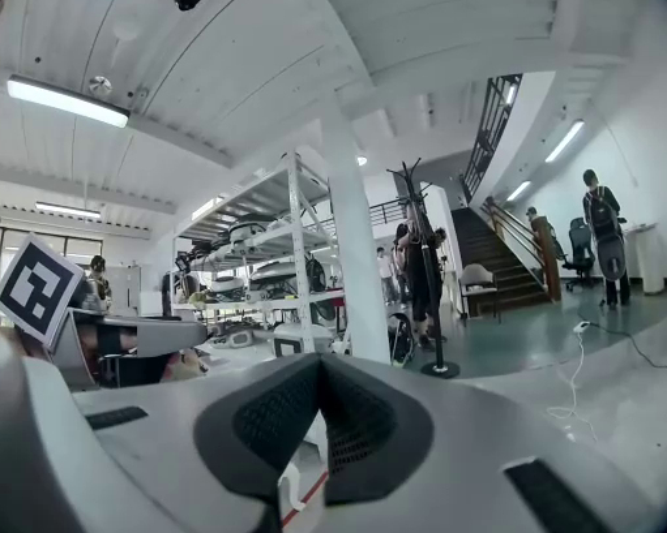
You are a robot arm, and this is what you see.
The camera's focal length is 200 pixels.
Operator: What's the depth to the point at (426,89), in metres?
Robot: 1.16 metres
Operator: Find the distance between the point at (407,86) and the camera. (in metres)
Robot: 1.18 metres
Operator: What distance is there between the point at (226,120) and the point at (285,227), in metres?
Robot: 1.49 metres
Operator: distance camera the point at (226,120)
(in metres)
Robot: 1.46 metres
